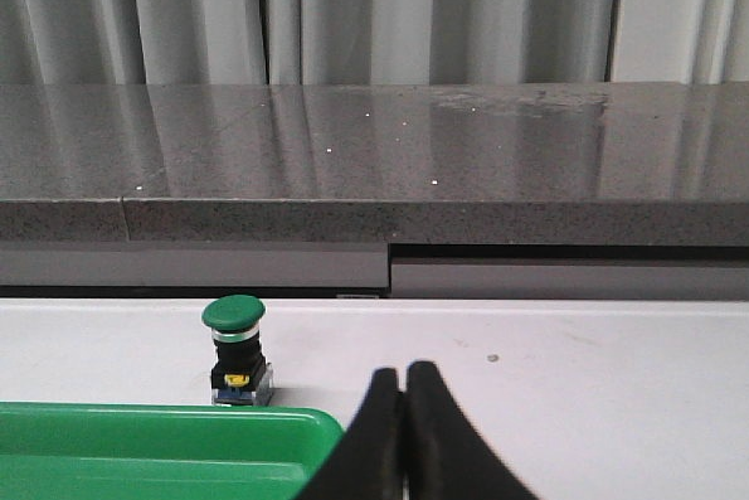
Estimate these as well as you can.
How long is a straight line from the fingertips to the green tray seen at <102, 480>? 0.319 m
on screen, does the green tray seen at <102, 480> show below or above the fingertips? Below
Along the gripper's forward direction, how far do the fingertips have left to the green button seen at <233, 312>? 0.251 m
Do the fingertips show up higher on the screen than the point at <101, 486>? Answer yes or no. Yes
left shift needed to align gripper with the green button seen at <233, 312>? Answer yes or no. Yes
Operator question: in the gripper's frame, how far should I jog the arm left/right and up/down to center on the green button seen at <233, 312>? Left 0.109 m, down 0.107 m
